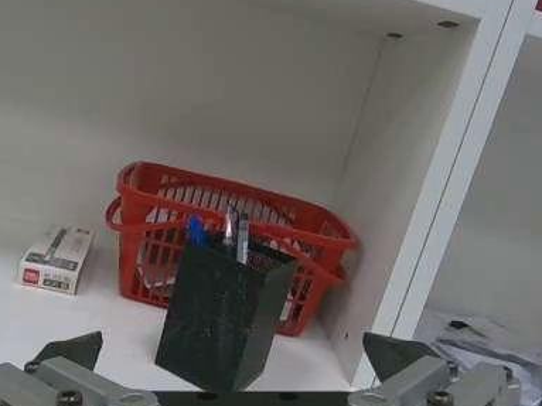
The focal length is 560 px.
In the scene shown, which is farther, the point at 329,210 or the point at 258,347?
the point at 329,210

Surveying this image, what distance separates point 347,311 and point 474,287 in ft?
0.886

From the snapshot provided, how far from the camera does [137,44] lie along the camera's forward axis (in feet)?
2.028

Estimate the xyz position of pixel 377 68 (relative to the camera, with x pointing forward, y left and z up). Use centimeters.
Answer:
(65.3, -11.9, 15.4)

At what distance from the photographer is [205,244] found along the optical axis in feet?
1.355

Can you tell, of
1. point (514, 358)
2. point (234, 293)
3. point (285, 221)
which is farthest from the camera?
point (285, 221)

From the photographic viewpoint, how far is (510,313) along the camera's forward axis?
756 mm

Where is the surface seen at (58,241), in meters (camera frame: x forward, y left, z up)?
(0.558, 0.222, -0.040)

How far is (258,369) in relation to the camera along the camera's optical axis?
449mm

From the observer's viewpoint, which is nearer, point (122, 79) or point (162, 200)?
point (162, 200)

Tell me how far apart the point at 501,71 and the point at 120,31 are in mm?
394

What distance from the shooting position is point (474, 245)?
0.728m

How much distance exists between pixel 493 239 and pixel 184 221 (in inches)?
16.90

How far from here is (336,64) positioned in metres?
0.653

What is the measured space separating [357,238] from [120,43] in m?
0.338

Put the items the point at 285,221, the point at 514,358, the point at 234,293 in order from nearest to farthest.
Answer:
1. the point at 234,293
2. the point at 514,358
3. the point at 285,221

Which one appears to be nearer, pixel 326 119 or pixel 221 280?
pixel 221 280

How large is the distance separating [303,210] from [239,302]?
289 millimetres

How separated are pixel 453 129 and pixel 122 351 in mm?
315

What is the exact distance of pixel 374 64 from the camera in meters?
0.659

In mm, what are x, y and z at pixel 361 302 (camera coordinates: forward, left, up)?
(521, -82, -92)

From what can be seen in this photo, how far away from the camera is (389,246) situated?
490mm

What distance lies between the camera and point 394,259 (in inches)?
18.75
